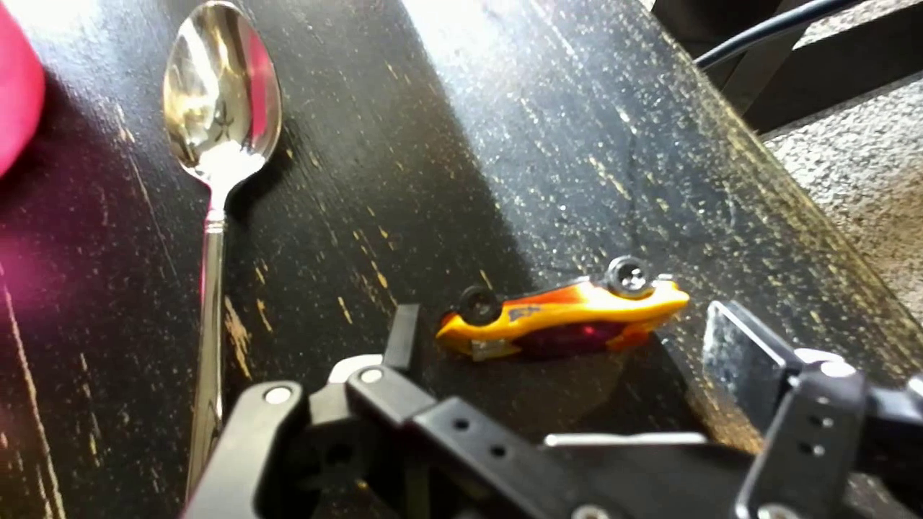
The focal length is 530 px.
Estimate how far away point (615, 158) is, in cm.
20.1
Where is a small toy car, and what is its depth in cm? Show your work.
Location: (588, 316)
Endpoints: (437, 339), (681, 291)
Size in the image = √((681 − 437)² + (339 − 291)²) = 249 px
True size ≈ 7.3 cm
Depth = focal length × true size ÷ size in the image = 530 × 7.3 ÷ 249 = 15.5 cm
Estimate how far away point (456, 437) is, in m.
0.089
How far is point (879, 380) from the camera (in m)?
0.172
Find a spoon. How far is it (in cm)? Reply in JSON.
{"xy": [222, 105], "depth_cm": 18.8}
